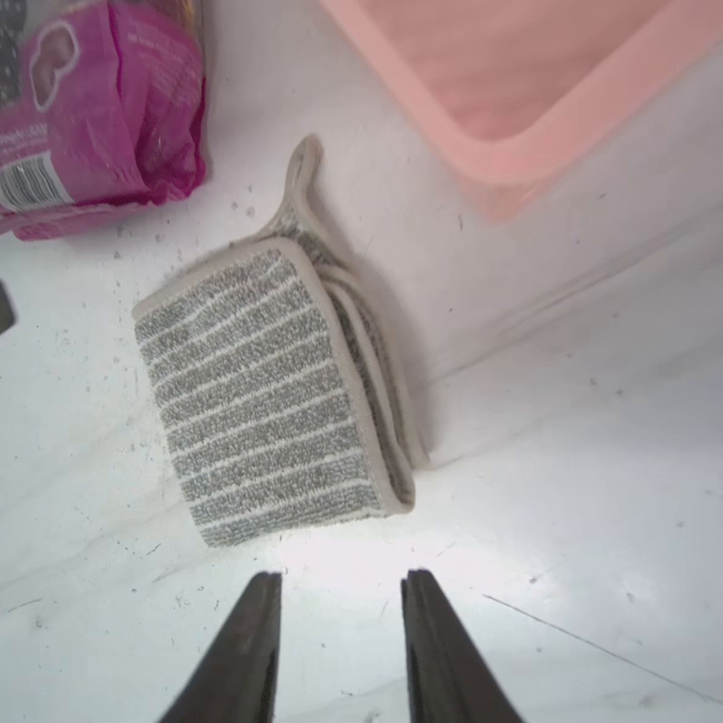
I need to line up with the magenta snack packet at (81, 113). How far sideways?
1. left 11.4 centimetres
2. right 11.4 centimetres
1. left 11.4 centimetres

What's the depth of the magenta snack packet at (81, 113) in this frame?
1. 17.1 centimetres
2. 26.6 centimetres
1. 17.1 centimetres

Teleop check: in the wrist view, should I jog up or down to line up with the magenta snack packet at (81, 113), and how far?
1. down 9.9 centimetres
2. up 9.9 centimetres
2. up 9.9 centimetres

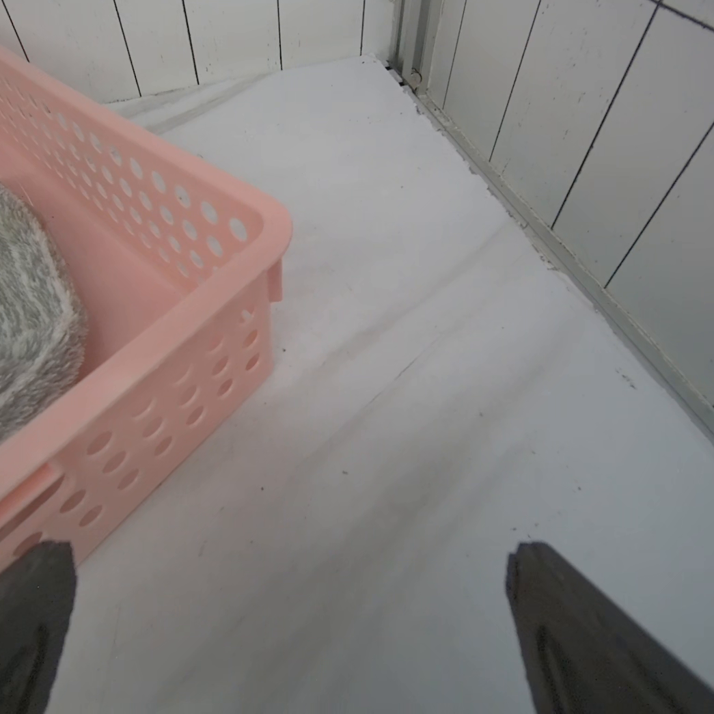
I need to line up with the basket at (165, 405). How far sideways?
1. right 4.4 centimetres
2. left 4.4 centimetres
2. left 4.4 centimetres

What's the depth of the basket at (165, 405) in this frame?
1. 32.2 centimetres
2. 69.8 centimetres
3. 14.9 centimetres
3. 14.9 centimetres

